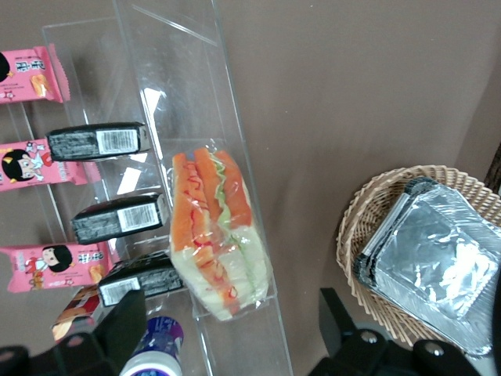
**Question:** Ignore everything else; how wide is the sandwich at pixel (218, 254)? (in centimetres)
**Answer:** roughly 4.7 centimetres

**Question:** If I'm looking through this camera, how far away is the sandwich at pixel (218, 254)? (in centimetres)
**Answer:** roughly 16.5 centimetres

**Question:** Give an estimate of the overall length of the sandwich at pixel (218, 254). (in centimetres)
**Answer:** roughly 13.4 centimetres

